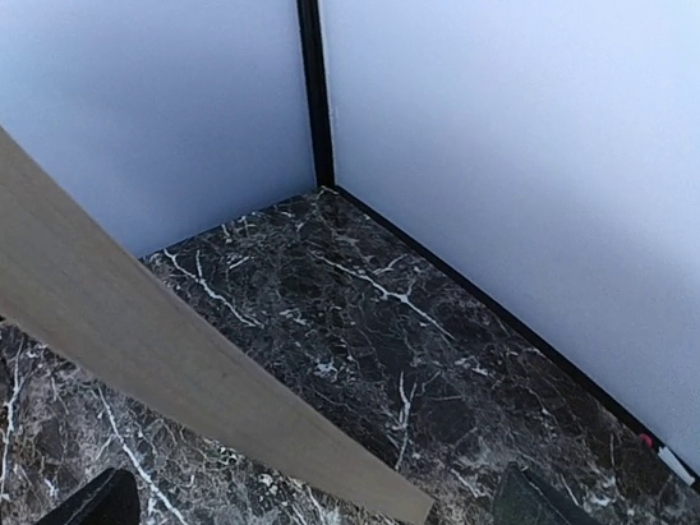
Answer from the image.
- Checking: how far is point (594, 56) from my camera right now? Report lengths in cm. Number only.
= 35.8
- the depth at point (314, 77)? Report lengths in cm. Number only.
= 79.6
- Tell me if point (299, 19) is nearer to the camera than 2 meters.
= Yes.
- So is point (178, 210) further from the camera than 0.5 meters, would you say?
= Yes.
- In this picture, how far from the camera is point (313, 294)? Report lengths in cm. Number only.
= 63.8
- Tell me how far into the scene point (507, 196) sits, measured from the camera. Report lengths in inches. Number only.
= 21.2
